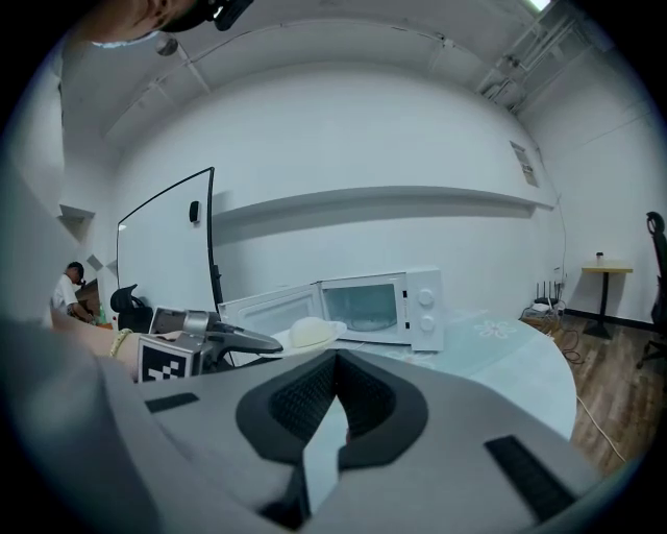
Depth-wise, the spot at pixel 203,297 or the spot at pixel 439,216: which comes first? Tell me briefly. The spot at pixel 203,297, I think.
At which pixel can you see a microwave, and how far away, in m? 380,306, 0.594 meters
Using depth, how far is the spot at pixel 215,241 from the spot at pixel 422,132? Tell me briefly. Around 1.753 meters.
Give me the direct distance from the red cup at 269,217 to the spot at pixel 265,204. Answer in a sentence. I can't find the red cup in this picture.
